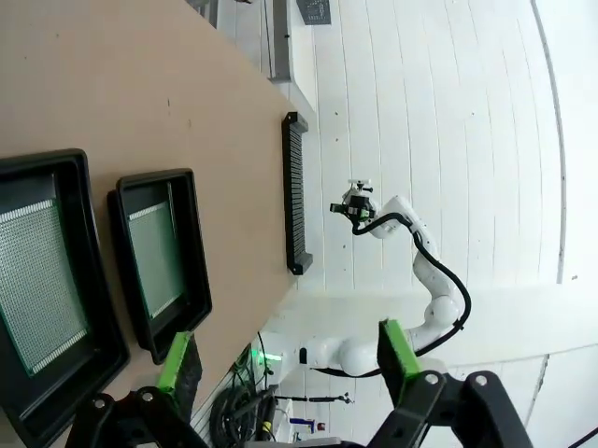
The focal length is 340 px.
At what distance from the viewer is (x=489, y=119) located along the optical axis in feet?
6.331

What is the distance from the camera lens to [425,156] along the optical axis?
2031mm

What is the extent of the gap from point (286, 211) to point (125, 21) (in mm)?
726

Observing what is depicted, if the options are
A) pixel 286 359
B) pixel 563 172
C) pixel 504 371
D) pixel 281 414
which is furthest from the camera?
pixel 504 371

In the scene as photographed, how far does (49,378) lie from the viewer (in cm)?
19.7

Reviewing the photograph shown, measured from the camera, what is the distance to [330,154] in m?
2.140

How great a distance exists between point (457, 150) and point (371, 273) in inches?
38.96

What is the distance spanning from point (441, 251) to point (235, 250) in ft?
5.841

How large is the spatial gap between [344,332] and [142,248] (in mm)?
2040

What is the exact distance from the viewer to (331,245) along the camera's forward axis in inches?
86.11

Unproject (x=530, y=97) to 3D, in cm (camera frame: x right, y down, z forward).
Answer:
(162.1, -91.0, 183.5)

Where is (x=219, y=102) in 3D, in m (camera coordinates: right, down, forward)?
(-0.132, -0.211, 0.531)

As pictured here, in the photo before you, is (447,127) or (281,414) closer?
(281,414)

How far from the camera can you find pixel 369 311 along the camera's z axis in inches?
84.86

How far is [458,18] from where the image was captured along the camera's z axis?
188.3cm

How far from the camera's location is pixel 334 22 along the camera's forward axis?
80.64 inches

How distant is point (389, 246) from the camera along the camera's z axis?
2121 millimetres

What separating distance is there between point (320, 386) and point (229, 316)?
2.012m

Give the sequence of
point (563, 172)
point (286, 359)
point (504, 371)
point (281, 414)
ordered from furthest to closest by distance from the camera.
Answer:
point (504, 371)
point (563, 172)
point (281, 414)
point (286, 359)

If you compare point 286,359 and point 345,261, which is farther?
point 345,261

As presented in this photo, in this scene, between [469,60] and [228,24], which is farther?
[228,24]

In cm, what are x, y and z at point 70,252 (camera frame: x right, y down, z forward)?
(-18.7, 2.0, 23.5)

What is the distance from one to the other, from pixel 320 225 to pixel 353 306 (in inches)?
22.84
